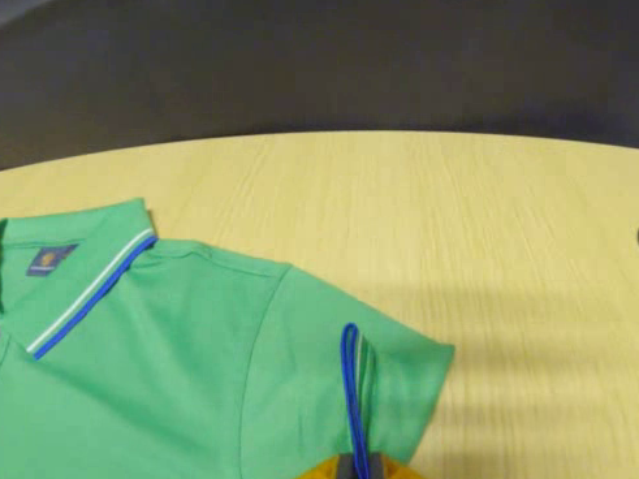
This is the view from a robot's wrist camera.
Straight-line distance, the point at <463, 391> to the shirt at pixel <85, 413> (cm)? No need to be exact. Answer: Roughly 17 cm
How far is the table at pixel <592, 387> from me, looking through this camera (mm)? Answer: Roughly 140 mm
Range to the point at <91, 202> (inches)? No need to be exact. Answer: Roughly 12 in
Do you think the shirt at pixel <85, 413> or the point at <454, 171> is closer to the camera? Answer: The shirt at pixel <85, 413>
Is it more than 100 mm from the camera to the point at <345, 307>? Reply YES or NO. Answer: YES
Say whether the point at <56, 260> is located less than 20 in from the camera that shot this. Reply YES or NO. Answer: YES
